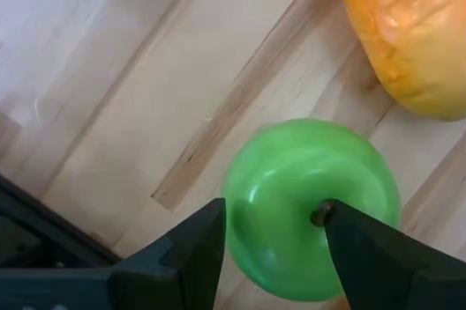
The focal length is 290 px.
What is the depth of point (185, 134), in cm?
16.4
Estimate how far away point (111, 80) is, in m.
0.16
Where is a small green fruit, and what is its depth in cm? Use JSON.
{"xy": [309, 207], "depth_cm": 10.5}
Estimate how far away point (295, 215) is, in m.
0.11
